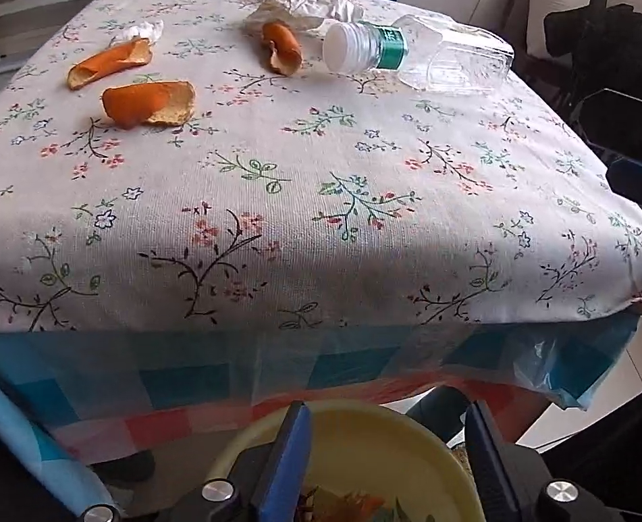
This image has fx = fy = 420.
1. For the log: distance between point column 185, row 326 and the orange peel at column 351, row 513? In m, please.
~0.31 metres
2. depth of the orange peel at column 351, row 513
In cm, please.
~37 centimetres
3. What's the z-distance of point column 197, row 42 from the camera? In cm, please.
~30 centimetres
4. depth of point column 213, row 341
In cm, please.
~21 centimetres
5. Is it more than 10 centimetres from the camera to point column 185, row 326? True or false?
true
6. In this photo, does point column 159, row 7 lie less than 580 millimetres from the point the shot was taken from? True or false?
true
